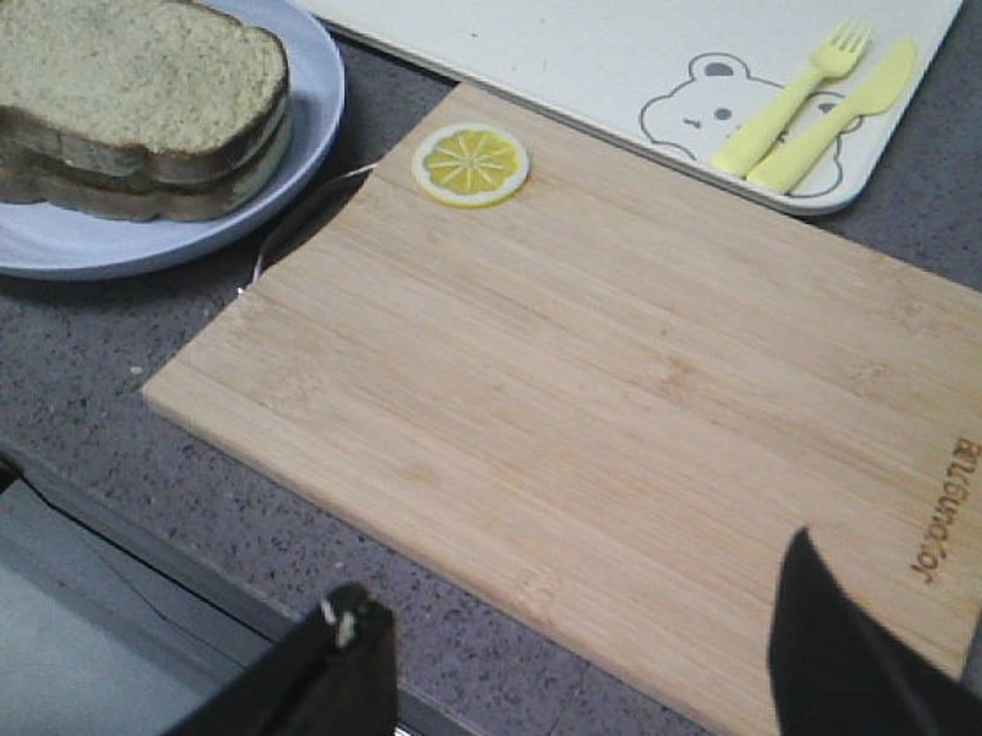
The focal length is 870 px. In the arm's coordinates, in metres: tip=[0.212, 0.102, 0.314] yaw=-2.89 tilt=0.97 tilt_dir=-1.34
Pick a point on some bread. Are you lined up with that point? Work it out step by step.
Bread: at (154, 97)
Spot straight below the gripper: below the picture
Error right in the picture ≈ -0.183 m
Error up in the picture ≈ 0.303 m
Picture right, in the arm's axes = (cos(yaw), sin(yaw)) = (cos(-2.89), sin(-2.89)) = (-0.969, -0.249)
Picture up, in the arm's axes = (-sin(yaw), cos(yaw)) = (0.249, -0.969)
Move = error right × picture right + error up × picture up = -0.183 × (-0.969, -0.249) + 0.303 × (0.249, -0.969) = (0.253, -0.248) m
New position = tip + move = (0.212, 0.102) + (0.253, -0.248) = (0.465, -0.146) m
Distance to move = √(0.253² + (-0.248)²) = 0.354 m
Lined up (within 0.02 m)? 0.354 ≥ 0.02, so no
